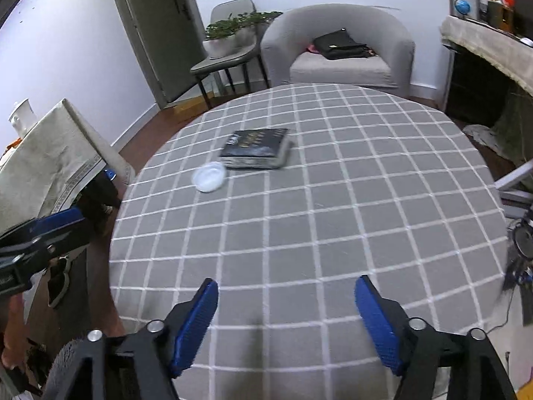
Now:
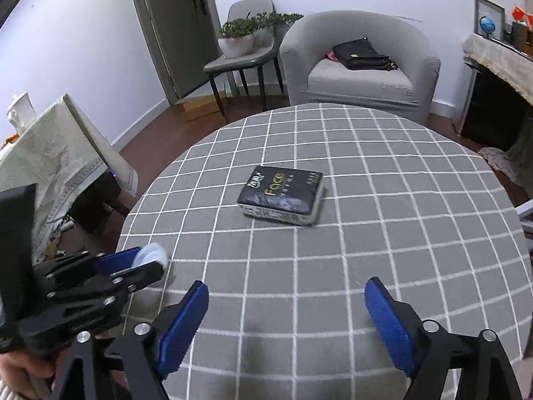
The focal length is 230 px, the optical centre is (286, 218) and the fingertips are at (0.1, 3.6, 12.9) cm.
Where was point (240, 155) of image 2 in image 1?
[222, 128]
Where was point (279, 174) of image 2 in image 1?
[252, 133]
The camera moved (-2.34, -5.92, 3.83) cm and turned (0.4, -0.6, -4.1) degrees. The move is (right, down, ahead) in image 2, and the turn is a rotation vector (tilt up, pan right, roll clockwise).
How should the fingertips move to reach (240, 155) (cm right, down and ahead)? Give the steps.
In image 1: (222, 128)
Lens distortion: too large to triangulate
Depth by eye ≈ 29.4 cm
Right of the camera ≈ -6.2 cm
Down from the camera ≈ -8.4 cm
From the fingertips = (right, down, depth) - fingertips = (-6.2, -8.4, 29.4) - (0.1, 3.6, 12.9) = (-6.3, -12.0, 16.5) cm
Would the fingertips close on that exact spot? no
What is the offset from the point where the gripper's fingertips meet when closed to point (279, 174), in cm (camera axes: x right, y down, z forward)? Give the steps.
In image 1: (252, 133)
Lens distortion: too large to triangulate
Depth by eye ≈ 22.4 cm
Right of the camera = (x - centre x) · depth / focal length = (279 - 286) · 22.4 / 230 = -0.7 cm
Down from the camera = (y - centre y) · depth / focal length = (174 - 218) · 22.4 / 230 = -4.3 cm
From the fingertips = (right, down, depth) - fingertips = (-0.7, -4.3, 22.4) - (0.1, 3.6, 12.9) = (-0.8, -7.9, 9.5) cm
Would the fingertips close on that exact spot? no
